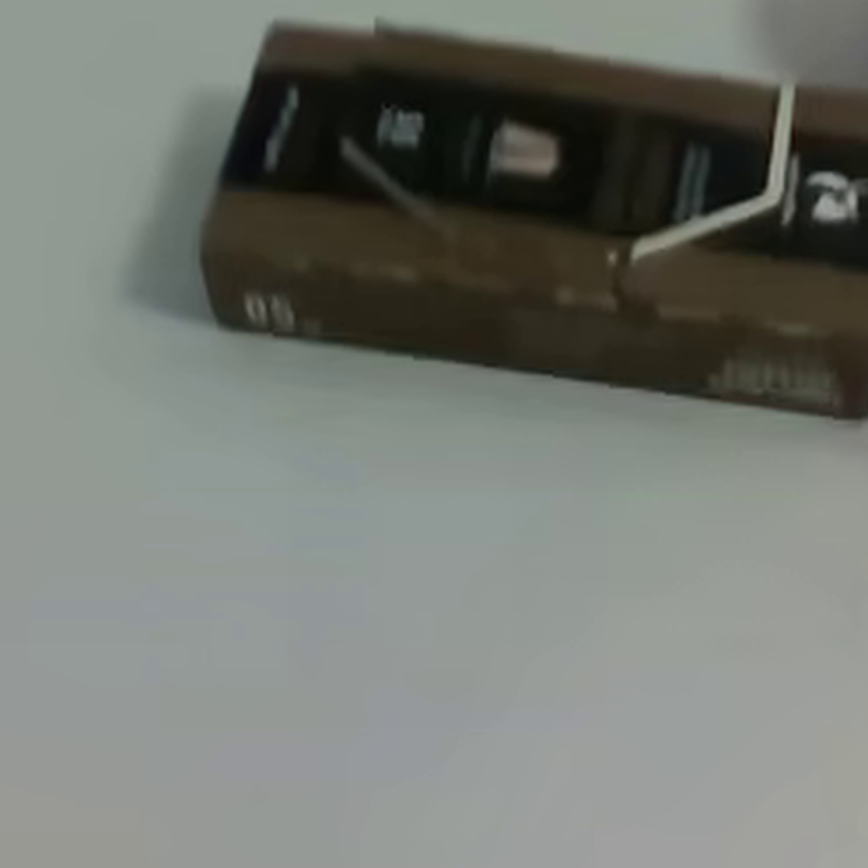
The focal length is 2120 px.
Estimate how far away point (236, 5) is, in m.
0.59
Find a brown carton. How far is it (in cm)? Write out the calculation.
Position in the image: (554, 253)
Edge pixels: (533, 374), (579, 55)
Apparent span = sqrt((579 - 533)^2 + (374 - 55)^2) = 322 px
Physical span ≈ 7.7 cm
Depth = focal length * physical span / apparent span = 2120 * 7.7 / 322 = 50.7 cm
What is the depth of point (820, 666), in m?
0.44
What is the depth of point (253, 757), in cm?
43.5
